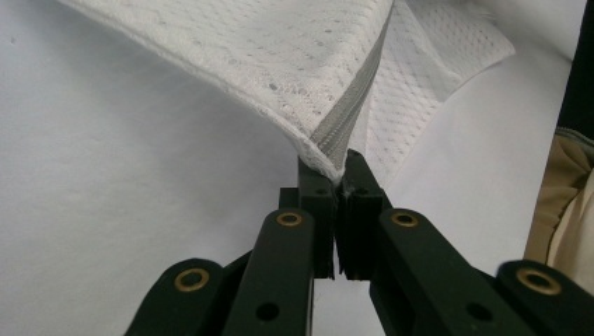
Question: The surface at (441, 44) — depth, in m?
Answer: Roughly 0.211 meters from the viewpoint.

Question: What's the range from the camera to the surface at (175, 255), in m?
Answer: 0.106 meters.

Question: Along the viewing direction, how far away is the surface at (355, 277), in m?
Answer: It's about 0.082 meters away.

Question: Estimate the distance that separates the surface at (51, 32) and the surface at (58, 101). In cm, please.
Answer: Close to 2.8 centimeters.

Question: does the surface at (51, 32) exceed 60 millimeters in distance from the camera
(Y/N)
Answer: Y

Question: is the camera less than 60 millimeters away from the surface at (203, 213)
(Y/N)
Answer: N

